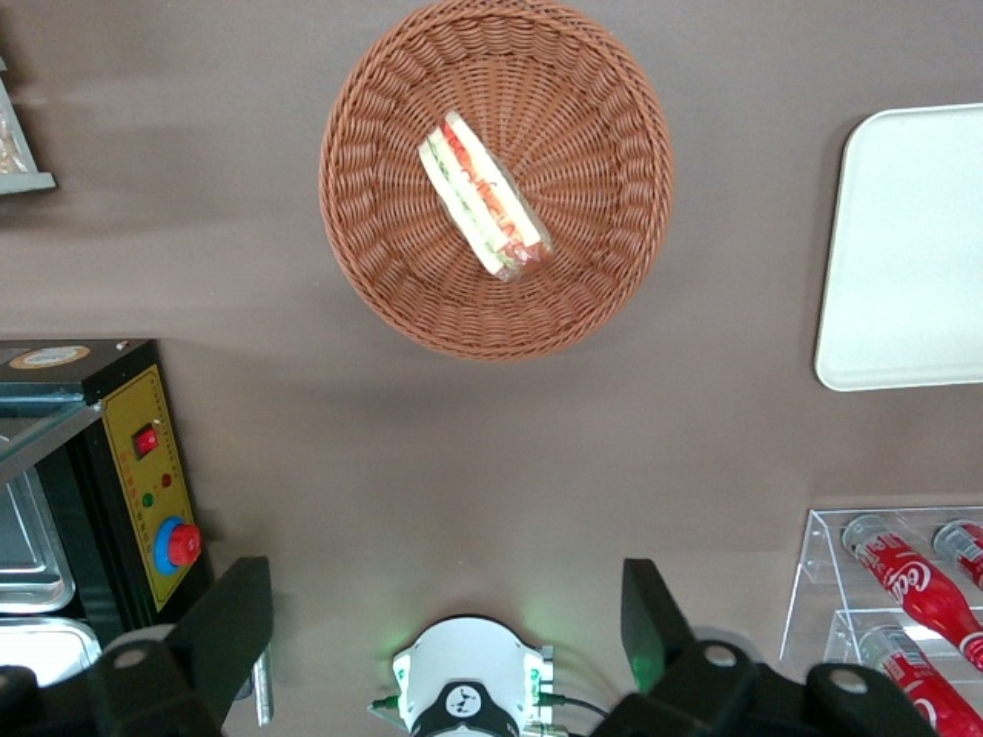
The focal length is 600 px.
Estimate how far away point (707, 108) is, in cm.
52.0
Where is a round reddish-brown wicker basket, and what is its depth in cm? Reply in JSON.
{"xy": [555, 95], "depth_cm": 50.3}
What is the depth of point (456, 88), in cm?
50.4
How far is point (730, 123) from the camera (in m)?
0.525
